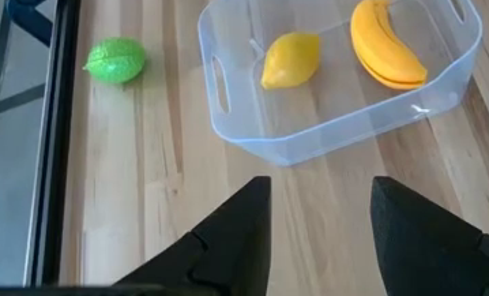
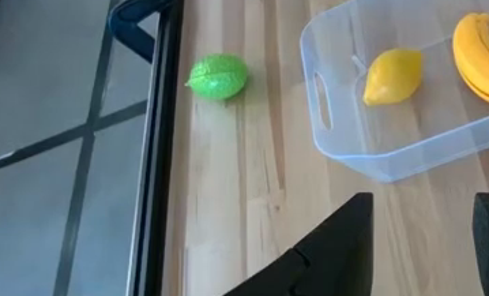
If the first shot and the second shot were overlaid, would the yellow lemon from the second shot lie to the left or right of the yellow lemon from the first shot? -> Right.
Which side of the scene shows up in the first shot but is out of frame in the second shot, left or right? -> Right.
